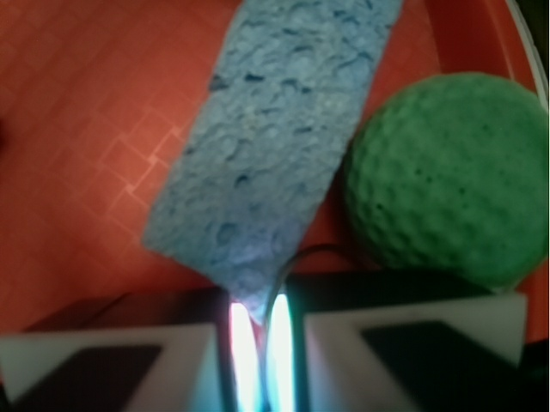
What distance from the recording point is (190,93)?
0.214 feet

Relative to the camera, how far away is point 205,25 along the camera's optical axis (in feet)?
0.214

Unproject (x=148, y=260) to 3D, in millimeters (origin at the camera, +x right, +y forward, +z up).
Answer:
(-26, 64, -11)

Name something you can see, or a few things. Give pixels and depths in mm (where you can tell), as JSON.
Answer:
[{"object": "green dimpled ball", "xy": [447, 172], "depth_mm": 41}, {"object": "thin wire ring", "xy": [295, 260]}, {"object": "blue sponge", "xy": [275, 137], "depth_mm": 60}]

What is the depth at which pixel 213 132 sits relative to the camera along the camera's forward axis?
0.060m

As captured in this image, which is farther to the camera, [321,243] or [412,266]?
[321,243]

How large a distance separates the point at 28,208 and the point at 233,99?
52 mm

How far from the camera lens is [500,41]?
0.058 metres

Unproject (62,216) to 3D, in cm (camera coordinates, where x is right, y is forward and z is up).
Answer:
(-4.5, 6.1, -0.2)

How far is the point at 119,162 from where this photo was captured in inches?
2.49

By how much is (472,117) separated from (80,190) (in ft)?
0.251

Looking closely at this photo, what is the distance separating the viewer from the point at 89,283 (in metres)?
0.062

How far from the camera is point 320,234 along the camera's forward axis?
0.228 ft

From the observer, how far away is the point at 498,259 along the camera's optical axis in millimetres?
40

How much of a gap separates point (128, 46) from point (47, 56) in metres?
0.019

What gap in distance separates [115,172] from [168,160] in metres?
0.012
